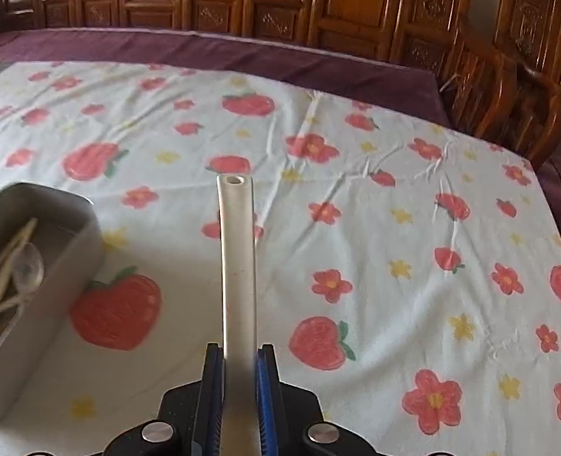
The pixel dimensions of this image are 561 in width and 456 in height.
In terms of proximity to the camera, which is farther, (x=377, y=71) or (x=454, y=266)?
(x=377, y=71)

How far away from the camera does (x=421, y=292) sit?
34.9 cm

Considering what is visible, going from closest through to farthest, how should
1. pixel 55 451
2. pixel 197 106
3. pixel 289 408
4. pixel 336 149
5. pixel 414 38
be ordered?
pixel 289 408, pixel 55 451, pixel 336 149, pixel 197 106, pixel 414 38

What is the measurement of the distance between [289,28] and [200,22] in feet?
1.023

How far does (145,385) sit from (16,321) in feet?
0.345

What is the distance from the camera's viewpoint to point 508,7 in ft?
3.055

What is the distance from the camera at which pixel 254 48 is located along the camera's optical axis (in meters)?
1.071

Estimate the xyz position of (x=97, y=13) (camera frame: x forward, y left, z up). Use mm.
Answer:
(1223, 678, 856)

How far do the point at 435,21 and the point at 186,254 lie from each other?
43.85 inches

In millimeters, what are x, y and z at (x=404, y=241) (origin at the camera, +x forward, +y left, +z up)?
(396, -131, -12)

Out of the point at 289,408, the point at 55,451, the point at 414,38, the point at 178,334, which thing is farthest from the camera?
the point at 414,38

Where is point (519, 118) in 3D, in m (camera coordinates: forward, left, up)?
(0.767, -0.566, 0.266)

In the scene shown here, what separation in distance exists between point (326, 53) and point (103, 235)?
972 mm

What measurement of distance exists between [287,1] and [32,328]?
3.928 feet

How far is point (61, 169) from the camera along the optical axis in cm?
41.7

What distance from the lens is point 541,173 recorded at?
721mm

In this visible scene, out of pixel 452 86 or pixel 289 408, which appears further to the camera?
pixel 452 86

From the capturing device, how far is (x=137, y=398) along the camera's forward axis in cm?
24.5

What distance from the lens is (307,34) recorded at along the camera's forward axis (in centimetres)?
114.2

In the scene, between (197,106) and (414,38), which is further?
(414,38)

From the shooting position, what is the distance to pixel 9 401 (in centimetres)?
21.2

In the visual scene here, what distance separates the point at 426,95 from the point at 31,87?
941 mm

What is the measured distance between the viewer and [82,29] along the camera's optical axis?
1.197m
